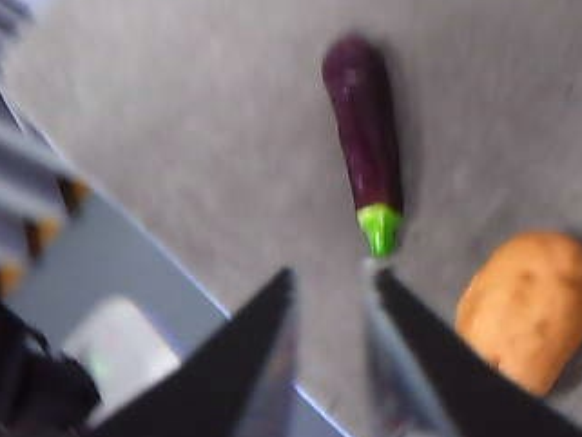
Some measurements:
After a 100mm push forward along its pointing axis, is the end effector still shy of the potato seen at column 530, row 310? yes
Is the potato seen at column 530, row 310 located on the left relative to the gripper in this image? no
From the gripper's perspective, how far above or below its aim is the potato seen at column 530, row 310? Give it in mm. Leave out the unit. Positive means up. -161
